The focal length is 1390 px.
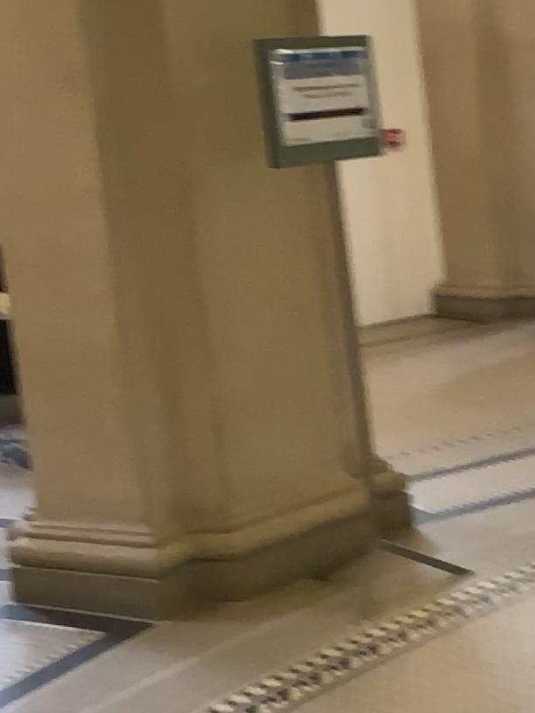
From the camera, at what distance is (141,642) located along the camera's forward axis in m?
4.38

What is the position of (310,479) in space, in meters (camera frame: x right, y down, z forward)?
(0.15, 0.43, 4.97)

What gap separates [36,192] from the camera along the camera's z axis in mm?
4644

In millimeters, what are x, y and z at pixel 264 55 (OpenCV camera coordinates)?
(-8, -944, 4325)

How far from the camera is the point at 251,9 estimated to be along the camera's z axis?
4.69 metres

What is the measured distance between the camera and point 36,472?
4845 millimetres

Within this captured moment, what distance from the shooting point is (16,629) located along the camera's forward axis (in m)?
4.62

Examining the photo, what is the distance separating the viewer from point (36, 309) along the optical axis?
186 inches

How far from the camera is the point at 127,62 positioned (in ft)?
14.9

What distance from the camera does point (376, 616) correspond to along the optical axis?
14.3 ft

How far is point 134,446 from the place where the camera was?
15.4 feet

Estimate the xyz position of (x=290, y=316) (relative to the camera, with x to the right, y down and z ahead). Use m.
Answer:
(0.08, -0.14, 4.89)
